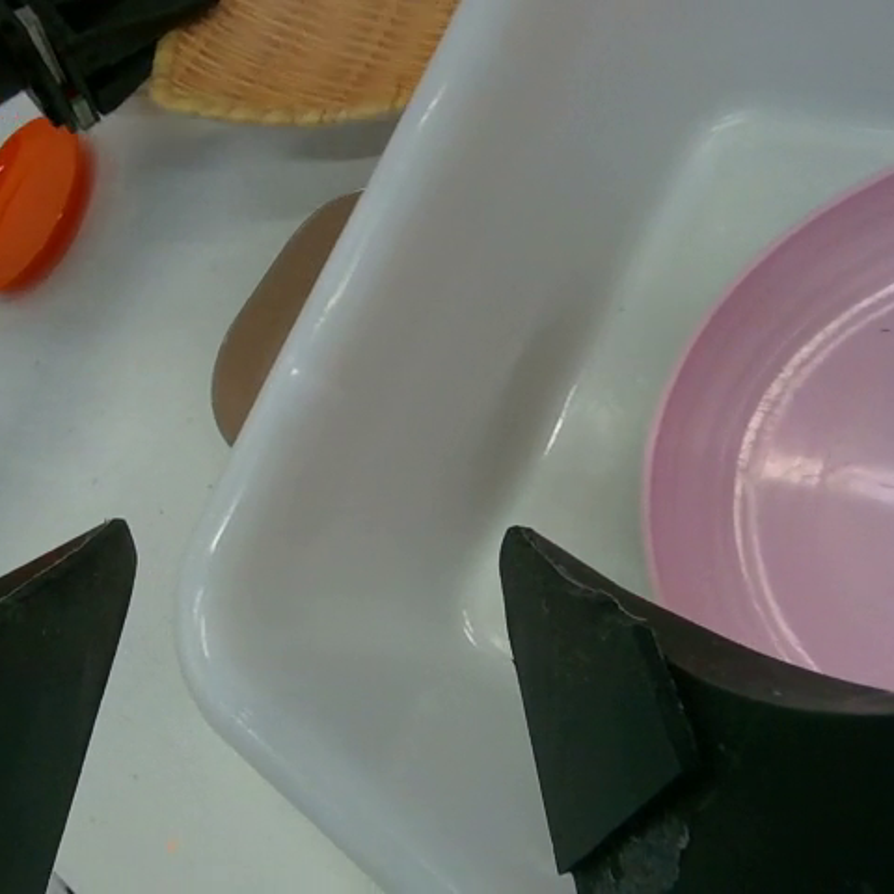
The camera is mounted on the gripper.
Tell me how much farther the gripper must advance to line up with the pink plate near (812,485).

0.051 meters

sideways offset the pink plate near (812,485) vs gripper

0.147 meters right

